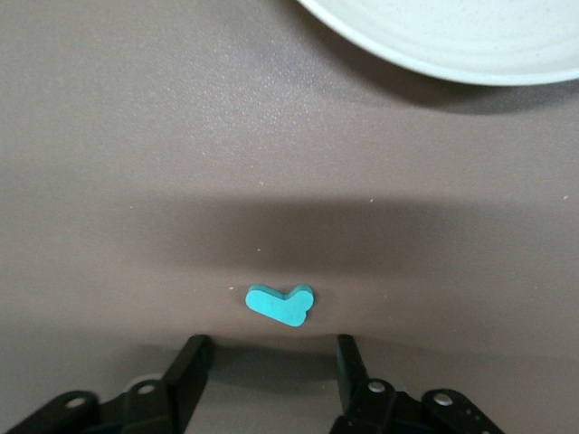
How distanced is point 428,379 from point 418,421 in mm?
56

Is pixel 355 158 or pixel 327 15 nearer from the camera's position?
pixel 327 15

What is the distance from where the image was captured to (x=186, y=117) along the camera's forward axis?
137mm

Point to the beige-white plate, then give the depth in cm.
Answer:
(452, 35), 12.2 cm

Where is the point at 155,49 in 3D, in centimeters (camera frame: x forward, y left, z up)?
(13.3, 5.2, 6.5)

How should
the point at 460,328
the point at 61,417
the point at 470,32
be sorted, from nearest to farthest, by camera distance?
the point at 61,417, the point at 470,32, the point at 460,328

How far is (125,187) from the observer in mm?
142

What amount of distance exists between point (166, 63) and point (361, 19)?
0.241 feet

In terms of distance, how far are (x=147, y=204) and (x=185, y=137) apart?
3.1cm

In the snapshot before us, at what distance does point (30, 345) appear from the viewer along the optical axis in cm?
15.6

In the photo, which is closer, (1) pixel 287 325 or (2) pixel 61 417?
(2) pixel 61 417

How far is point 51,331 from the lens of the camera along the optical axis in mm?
154

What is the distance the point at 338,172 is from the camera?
13.9 cm

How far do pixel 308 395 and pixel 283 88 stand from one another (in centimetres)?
13.2

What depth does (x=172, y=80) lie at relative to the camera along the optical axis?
134 mm

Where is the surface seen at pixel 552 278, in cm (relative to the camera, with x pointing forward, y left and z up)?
(14.5, -10.8, -2.4)

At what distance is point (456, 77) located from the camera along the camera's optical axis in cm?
10.5

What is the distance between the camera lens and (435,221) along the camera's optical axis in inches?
5.57
